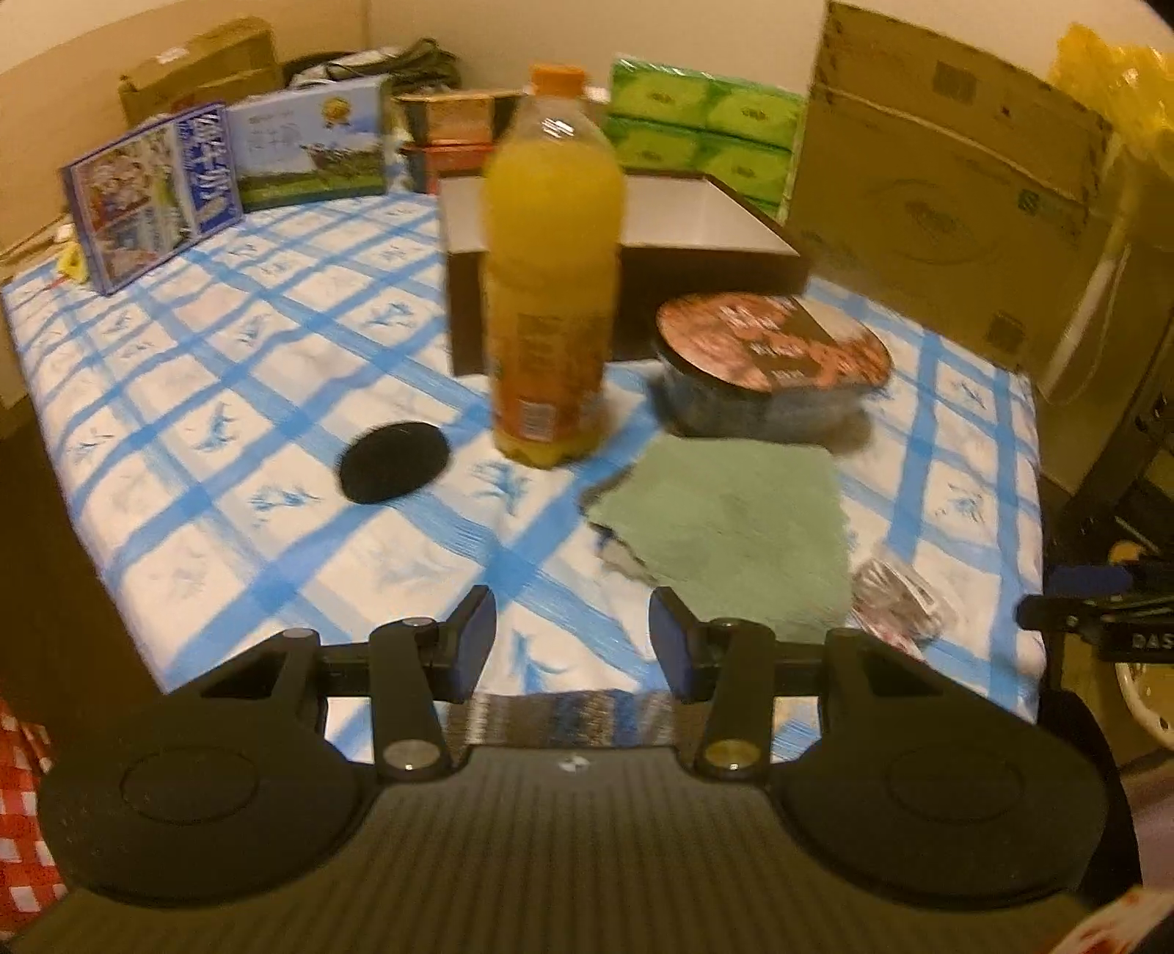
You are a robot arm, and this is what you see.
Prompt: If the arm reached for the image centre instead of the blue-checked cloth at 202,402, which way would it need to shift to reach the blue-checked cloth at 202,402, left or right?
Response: left

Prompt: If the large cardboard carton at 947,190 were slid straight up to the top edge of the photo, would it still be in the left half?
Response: no

